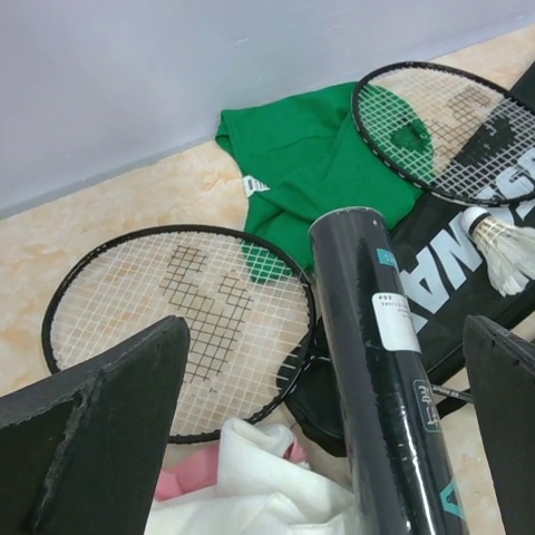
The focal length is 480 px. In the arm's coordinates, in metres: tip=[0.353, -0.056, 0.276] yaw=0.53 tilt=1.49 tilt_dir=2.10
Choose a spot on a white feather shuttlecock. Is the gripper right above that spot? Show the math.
White feather shuttlecock: pixel (517, 247)
Spot straight below the gripper: (348, 479)
Offset right in the picture ≈ 0.153 m
Offset up in the picture ≈ 0.188 m
Picture right, in the arm's axes = (cos(yaw), sin(yaw)) = (cos(0.53), sin(0.53)) = (0.863, 0.506)
Picture up, in the arm's axes = (-sin(yaw), cos(yaw)) = (-0.506, 0.863)
Move = offset right × picture right + offset up × picture up = 0.153 × (0.863, 0.506) + 0.188 × (-0.506, 0.863) = (0.037, 0.240) m
New position = tip + move = (0.353, -0.056) + (0.037, 0.240) = (0.390, 0.184) m
Length of the move = √(0.037² + 0.240²) = 0.243 m
Lined up (within 0.02 m)? 0.243 ≥ 0.02, so no
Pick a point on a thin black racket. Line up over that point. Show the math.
Thin black racket: pixel (464, 142)
Spot straight below the gripper: (348, 479)
Offset right in the picture ≈ 0.131 m
Offset up in the picture ≈ 0.330 m
Picture right, in the arm's axes = (cos(yaw), sin(yaw)) = (cos(0.53), sin(0.53)) = (0.863, 0.506)
Picture up, in the arm's axes = (-sin(yaw), cos(yaw)) = (-0.506, 0.863)
Move = offset right × picture right + offset up × picture up = 0.131 × (0.863, 0.506) + 0.330 × (-0.506, 0.863) = (-0.054, 0.351) m
New position = tip + move = (0.353, -0.056) + (-0.054, 0.351) = (0.299, 0.295) m
Length of the move = √((-0.054)² + 0.351²) = 0.355 m
Lined up to begin with (within 0.02 m)? 0.355 ≥ 0.02, so no
